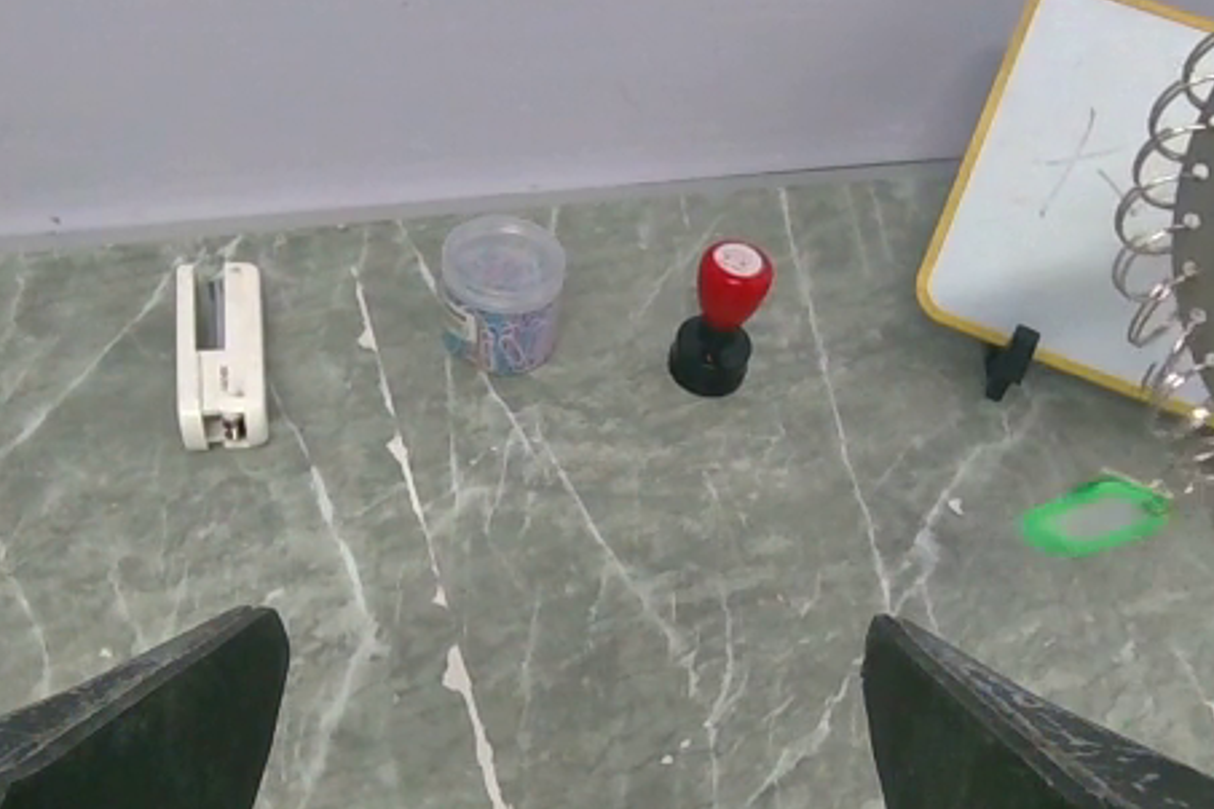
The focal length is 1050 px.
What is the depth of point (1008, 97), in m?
0.575
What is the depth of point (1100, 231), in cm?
56.6
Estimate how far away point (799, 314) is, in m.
0.593
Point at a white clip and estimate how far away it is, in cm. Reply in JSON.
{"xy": [221, 322], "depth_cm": 49.2}
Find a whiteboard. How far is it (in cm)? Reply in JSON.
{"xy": [1025, 247], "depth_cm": 56.8}
